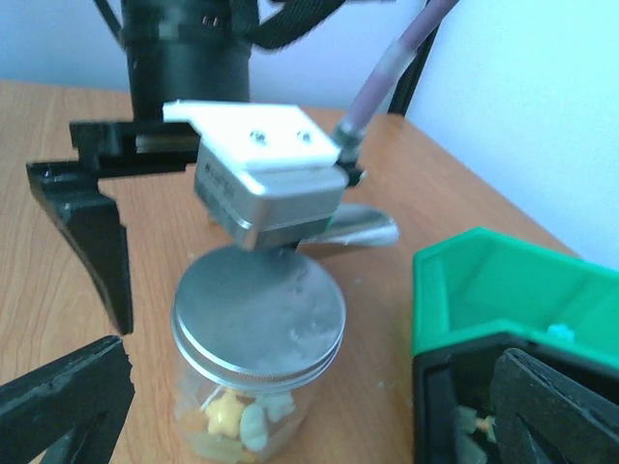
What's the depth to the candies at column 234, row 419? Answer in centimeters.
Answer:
Approximately 18.2 cm.
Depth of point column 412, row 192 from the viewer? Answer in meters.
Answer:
Approximately 0.535 m.
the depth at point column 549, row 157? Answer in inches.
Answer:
Approximately 22.0 in.
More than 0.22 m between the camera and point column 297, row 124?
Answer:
No.
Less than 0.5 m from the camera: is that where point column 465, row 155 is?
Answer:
No.
